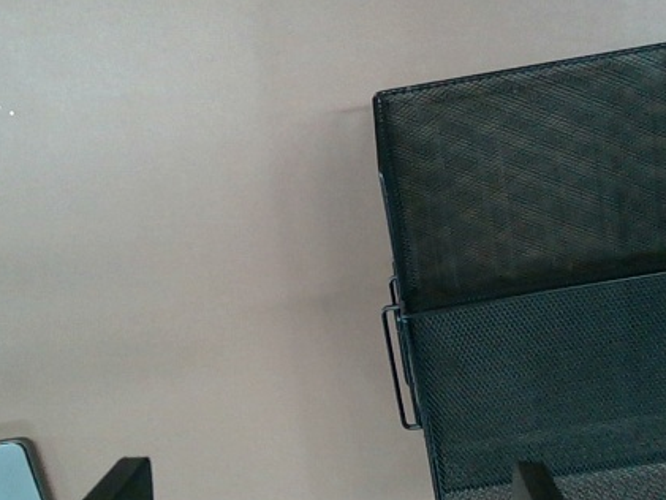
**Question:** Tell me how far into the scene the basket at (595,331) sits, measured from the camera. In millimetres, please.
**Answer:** About 518 millimeters.

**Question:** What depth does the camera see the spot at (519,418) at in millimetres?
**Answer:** About 542 millimeters.

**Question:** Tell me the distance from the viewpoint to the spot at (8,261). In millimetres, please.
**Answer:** About 559 millimeters.

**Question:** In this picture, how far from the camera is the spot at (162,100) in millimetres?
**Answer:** About 513 millimeters.

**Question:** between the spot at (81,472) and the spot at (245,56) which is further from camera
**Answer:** The spot at (81,472).

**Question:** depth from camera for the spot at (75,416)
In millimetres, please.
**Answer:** About 589 millimeters.

